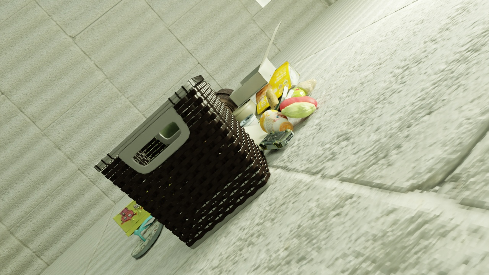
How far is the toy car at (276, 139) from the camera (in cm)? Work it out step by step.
Edges: (259, 145), (293, 136)
Actual size ~ 8.1 cm
Size in the image = sqrt((293 - 259)**2 + (145 - 136)**2) = 35 px
Focal length ~ 350 px
Depth = focal length * actual size / size in the image = 350 * 8.1 / 35 = 81.0 cm
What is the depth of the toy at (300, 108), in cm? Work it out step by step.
Edges: (279, 108), (317, 105)
Actual size ~ 9.4 cm
Size in the image = sqrt((317 - 279)**2 + (108 - 105)**2) = 38 px
Depth = focal length * actual size / size in the image = 350 * 9.4 / 38 = 86.6 cm
